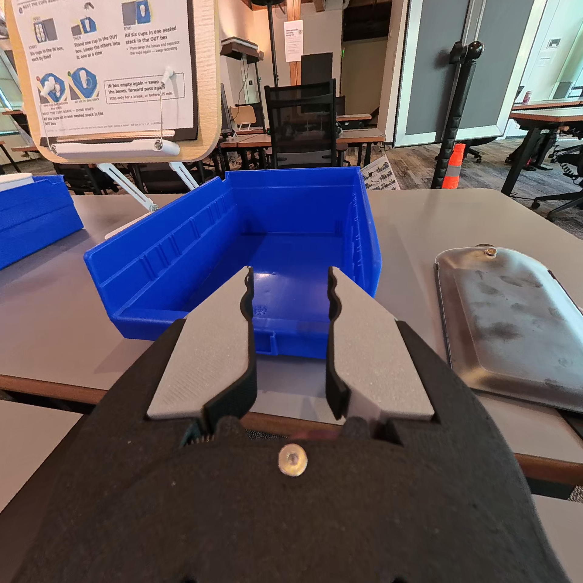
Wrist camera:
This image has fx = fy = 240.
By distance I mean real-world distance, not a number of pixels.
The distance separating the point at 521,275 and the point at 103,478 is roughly 36.9 cm.
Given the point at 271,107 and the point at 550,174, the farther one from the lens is the point at 550,174.
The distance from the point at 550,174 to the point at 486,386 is 469.7 cm.
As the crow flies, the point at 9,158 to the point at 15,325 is 655.6 cm.
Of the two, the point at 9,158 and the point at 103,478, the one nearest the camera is the point at 103,478.
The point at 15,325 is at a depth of 28.2 cm.
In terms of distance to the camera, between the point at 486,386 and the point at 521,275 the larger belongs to the point at 521,275.
